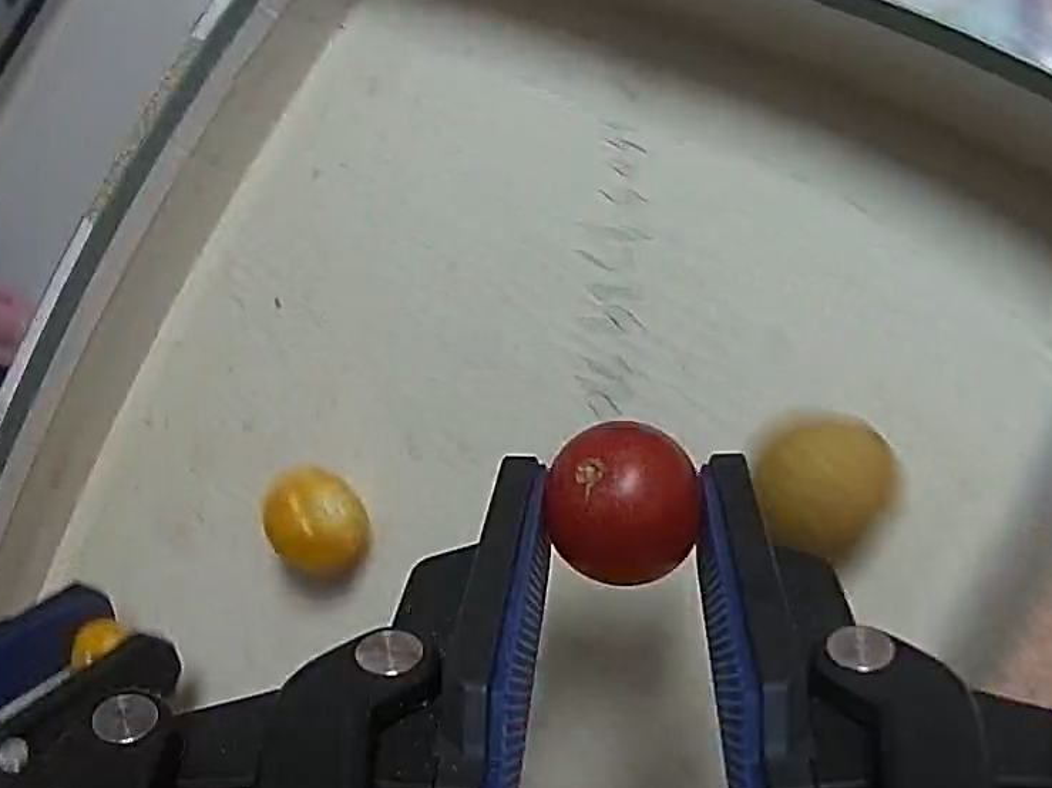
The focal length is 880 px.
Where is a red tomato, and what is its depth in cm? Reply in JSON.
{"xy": [619, 485], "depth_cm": 10.9}
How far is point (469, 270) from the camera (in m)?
0.19
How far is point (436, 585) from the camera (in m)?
0.09
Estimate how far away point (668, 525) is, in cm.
11.0
